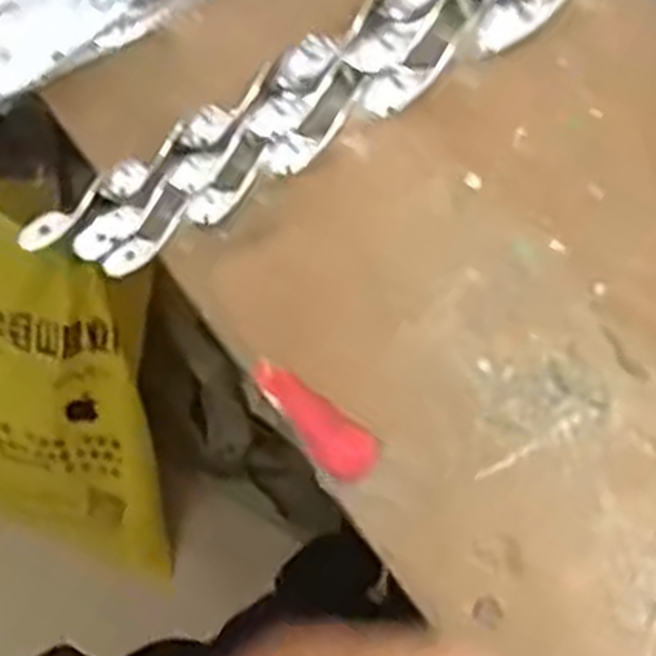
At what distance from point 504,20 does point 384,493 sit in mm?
182

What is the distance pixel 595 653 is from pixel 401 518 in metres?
0.067

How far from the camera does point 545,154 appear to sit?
15.16 inches

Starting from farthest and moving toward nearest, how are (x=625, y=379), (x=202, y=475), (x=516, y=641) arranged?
(x=202, y=475)
(x=625, y=379)
(x=516, y=641)

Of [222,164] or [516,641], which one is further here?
[222,164]

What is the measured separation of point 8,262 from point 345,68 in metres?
0.532

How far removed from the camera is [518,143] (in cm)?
38.6

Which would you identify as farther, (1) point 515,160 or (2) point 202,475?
(2) point 202,475

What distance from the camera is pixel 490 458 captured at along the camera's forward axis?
33.9 centimetres

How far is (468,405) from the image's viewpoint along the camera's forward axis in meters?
0.347

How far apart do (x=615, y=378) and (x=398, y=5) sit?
16.0 centimetres

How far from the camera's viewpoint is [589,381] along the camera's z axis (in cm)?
35.0

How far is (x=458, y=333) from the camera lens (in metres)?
0.358

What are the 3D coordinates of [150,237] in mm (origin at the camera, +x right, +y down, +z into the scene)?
(-62, -32, 365)

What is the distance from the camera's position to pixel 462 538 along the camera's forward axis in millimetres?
331

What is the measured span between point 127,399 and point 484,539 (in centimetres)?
66.0

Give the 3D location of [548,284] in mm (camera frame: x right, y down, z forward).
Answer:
(77, -15, 365)

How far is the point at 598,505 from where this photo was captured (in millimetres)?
333

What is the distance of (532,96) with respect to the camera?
0.390 m

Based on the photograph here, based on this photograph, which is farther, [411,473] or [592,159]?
[592,159]

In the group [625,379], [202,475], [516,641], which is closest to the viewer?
[516,641]

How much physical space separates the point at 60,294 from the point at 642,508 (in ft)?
2.010

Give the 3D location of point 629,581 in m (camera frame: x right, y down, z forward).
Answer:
(0.090, 0.075, 0.325)
